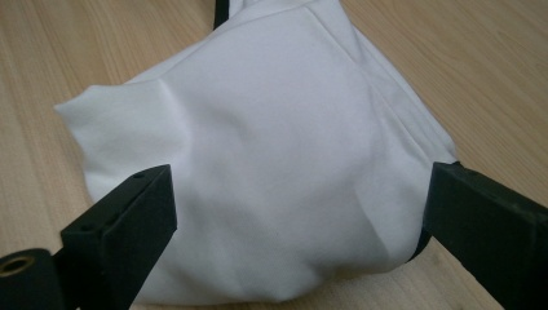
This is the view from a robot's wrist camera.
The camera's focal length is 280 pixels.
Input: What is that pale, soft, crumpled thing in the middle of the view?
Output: It is a folded piece of white fabric with some dark edging.
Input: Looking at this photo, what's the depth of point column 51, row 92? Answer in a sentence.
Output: From the viewpoint of this photo, point column 51, row 92 is 15.3 cm away.
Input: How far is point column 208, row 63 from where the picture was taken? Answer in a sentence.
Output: The distance from the camera to point column 208, row 63 is 11.9 cm.
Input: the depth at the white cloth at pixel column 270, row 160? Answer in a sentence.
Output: The camera is separated from the white cloth at pixel column 270, row 160 by 10.5 cm.
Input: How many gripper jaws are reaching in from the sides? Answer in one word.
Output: Two
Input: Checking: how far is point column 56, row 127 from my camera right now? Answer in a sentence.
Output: Point column 56, row 127 sits 14.5 cm from the camera.
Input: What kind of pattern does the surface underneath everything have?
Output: It has a light brown wood-grain pattern.
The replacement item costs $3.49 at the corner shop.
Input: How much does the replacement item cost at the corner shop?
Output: The replacement item costs $3.49.
